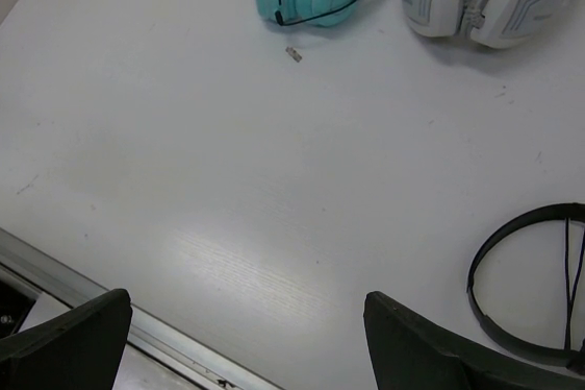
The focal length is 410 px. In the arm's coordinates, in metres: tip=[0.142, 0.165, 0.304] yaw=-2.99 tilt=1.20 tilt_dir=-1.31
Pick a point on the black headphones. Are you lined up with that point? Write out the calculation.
Black headphones: at (567, 213)
Where the gripper would land if it went straight down: (331, 353)
Gap right in the image ≈ 0.240 m
Gap up in the image ≈ 0.131 m
Image right, in the arm's axes = (cos(yaw), sin(yaw)) = (cos(-2.99), sin(-2.99)) = (-0.989, -0.151)
Image up, in the arm's axes = (-sin(yaw), cos(yaw)) = (0.151, -0.989)
Move = gap right · image right + gap up · image up = 0.240 · (-0.989, -0.151) + 0.131 · (0.151, -0.989) = (-0.218, -0.166) m
Target = tip + move = (0.142, 0.165) + (-0.218, -0.166) = (-0.076, -0.001) m
Length of the move = √((-0.218)² + (-0.166)²) = 0.274 m
Lined up (within 0.02 m)? 0.274 ≥ 0.02, so no
